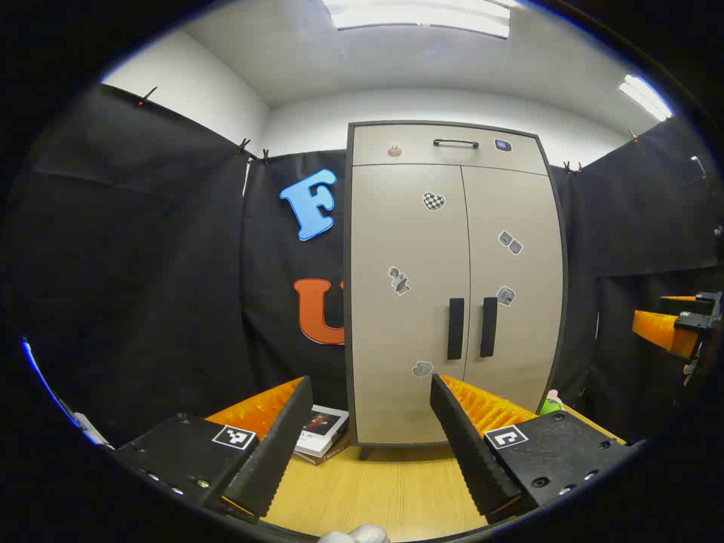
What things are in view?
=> Cabinet, books, wall letters, black curtains, gripper, ceiling lights
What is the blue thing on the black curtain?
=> It is a blue letter F.
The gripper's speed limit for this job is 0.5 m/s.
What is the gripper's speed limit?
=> 0.5 m/s
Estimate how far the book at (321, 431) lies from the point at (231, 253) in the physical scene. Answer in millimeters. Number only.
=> 779
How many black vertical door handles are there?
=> There are two black vertical door handles.
